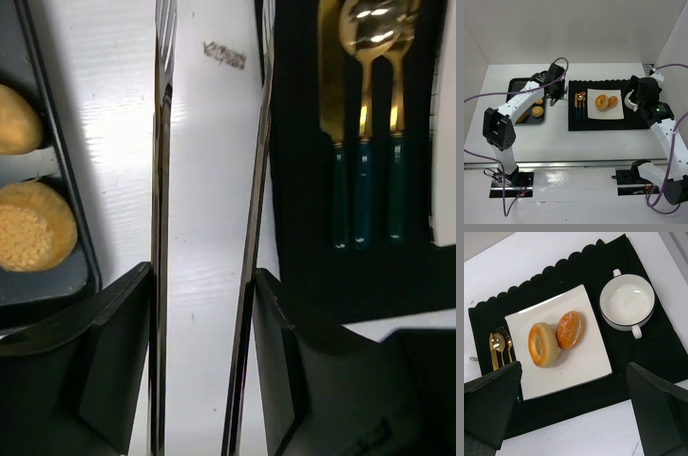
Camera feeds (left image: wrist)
Ignoring left-right and up-down, how far ahead of the fingers along the gripper's axis is the round bun at <26, 224>? Answer: Around 3.0 inches
Say whether the arm needs to shift left or right to align with the round bun at <26, 224>. Answer: Left
